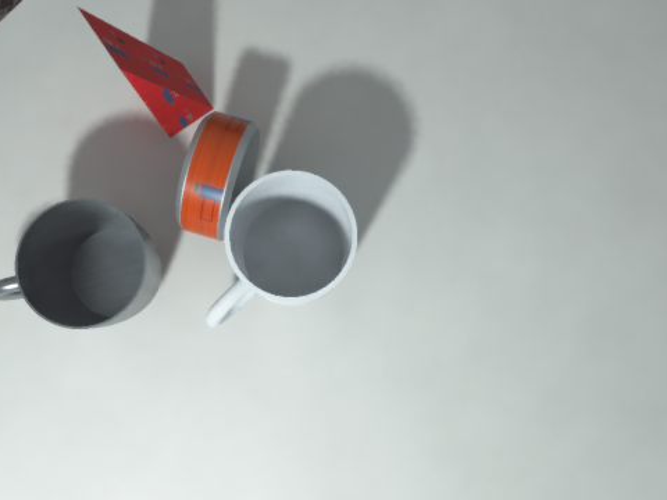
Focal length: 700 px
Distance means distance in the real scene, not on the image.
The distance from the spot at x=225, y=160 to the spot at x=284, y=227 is 0.093 metres.
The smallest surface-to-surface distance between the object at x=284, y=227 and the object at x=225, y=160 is 0.004 metres.
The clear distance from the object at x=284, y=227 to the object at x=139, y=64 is 0.084 metres.
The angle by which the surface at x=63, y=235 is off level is 84 deg.
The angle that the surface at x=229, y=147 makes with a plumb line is 72 deg.
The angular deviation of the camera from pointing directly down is 6 deg.
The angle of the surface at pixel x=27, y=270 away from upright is 1 deg.
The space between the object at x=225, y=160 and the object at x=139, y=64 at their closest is 0.019 metres.
